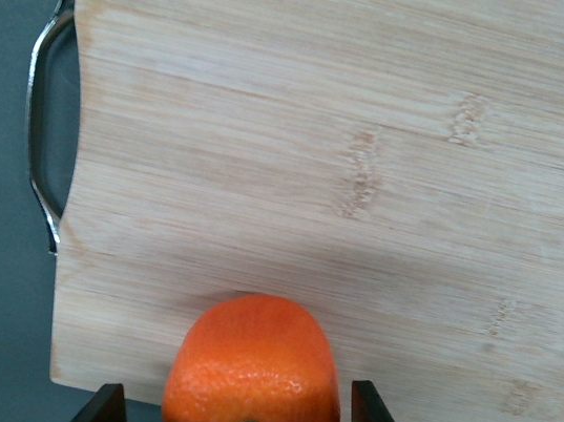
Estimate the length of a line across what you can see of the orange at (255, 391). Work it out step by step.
Real size ≈ 6.2 cm
Opposite edges: (164, 391), (338, 391)
Size in the image = 338 - 164 = 174 px
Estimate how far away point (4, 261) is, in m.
0.188
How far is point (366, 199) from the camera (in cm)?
16.5
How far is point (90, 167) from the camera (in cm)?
16.3
